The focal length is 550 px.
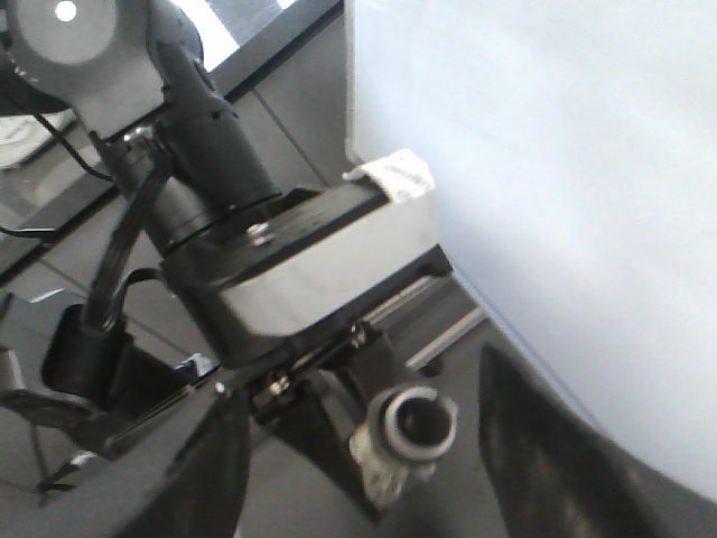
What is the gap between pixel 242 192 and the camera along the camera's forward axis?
0.217m

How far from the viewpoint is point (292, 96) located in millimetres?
869

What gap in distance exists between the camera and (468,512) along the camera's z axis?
0.083m

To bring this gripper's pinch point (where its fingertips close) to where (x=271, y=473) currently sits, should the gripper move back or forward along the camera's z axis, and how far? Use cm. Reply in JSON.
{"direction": "back", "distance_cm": 3.1}

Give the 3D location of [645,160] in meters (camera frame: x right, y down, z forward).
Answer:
(0.179, -0.059, 0.343)

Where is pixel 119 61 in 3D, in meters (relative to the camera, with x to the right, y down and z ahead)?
(-0.090, -0.075, 0.214)

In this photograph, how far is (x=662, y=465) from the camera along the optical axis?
1.307 ft

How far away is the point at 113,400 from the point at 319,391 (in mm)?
236

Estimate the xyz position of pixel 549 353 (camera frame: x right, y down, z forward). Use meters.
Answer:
(0.171, 0.086, 0.488)

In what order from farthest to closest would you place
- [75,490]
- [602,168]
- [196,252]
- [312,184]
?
[312,184], [602,168], [196,252], [75,490]

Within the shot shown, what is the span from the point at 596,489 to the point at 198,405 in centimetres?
5.9

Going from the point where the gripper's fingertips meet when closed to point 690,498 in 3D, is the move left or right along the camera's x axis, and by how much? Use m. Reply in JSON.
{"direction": "right", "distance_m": 0.037}

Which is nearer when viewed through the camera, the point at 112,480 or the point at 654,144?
the point at 112,480

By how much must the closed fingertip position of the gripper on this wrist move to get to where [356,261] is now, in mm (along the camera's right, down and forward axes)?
(-2, -30, 47)

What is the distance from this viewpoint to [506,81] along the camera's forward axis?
441 millimetres

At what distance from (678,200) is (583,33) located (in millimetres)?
124

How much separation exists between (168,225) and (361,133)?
0.556m

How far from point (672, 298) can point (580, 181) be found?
10.0 centimetres

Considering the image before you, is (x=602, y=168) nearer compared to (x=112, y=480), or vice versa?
(x=112, y=480)

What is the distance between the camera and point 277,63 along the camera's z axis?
83.2 cm

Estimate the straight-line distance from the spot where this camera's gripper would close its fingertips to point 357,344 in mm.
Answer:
104

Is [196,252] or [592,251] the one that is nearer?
[196,252]

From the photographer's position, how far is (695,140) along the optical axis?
0.310 meters

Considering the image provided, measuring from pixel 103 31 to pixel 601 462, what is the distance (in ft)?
0.720

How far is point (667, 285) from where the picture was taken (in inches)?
13.87

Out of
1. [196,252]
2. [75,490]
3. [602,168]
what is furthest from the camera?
[602,168]

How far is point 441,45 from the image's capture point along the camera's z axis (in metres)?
0.511
